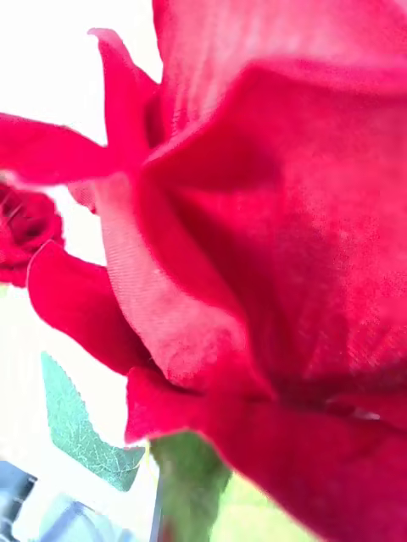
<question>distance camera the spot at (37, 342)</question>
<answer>33.5 centimeters.</answer>
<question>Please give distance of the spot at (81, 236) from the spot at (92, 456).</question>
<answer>Roughly 24.9 centimeters.</answer>
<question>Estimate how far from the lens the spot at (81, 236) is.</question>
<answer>The spot at (81, 236) sits about 27.6 centimeters away.</answer>
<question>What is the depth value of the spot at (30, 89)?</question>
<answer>It's about 25.0 centimeters away.</answer>
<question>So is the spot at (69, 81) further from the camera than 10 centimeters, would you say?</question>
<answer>yes</answer>
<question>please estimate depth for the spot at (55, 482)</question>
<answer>Depth: 40.3 centimeters.</answer>
